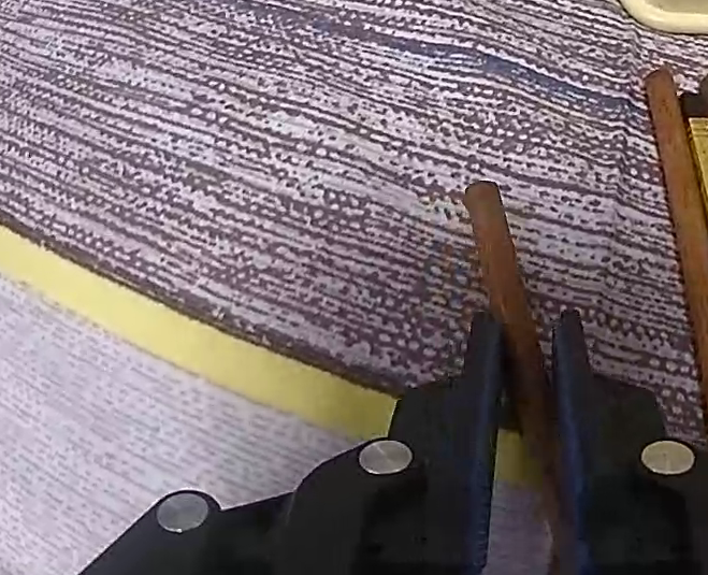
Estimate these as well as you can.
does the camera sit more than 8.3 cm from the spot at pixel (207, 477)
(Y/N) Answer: Y.
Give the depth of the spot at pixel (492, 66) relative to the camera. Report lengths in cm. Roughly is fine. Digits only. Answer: 16
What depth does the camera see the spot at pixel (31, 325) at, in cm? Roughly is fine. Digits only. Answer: 14
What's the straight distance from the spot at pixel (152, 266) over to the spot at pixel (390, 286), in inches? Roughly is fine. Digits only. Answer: 2
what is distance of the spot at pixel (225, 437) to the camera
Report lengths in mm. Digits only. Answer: 129
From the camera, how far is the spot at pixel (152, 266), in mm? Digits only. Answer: 144
